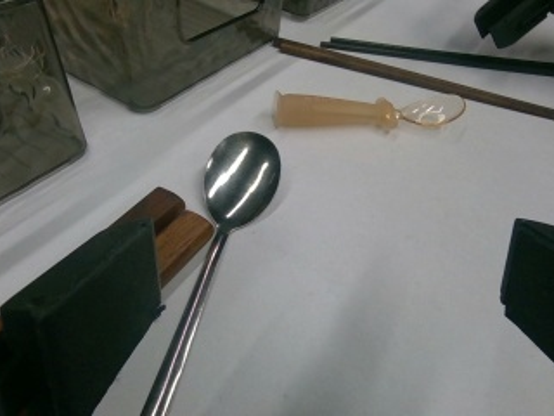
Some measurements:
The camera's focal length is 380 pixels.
Input: I want to know how far the metal spoon located at [243, 174] is from the surface at [77, 193]. (in cm) Digits only.
Output: 7.9
Input: camera to the metal spoon located at [243, 174] distance pls
(in cm) Digits only.
Output: 18.2
Input: Which is the closer of the two, the surface at [489, 97] or the surface at [303, 243]?
Output: surface at [303, 243]
